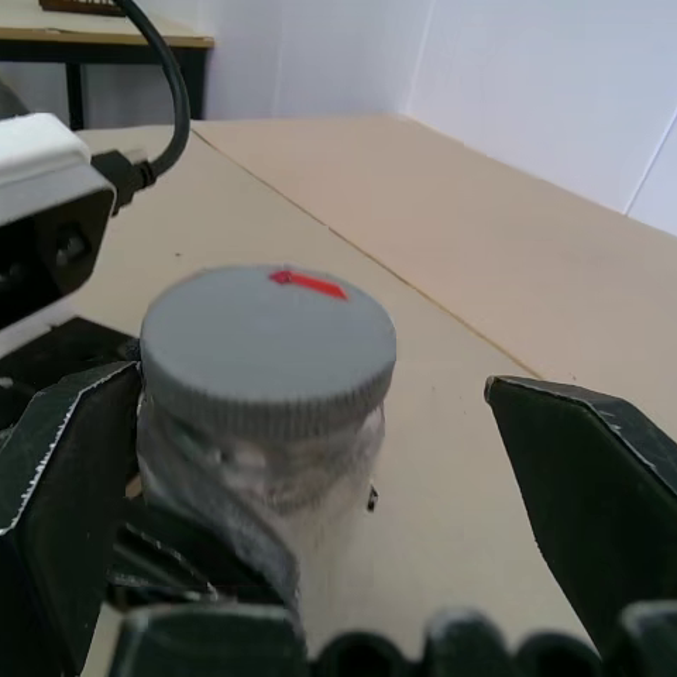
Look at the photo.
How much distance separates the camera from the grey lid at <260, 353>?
0.095 metres
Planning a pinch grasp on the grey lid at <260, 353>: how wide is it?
0.044 metres
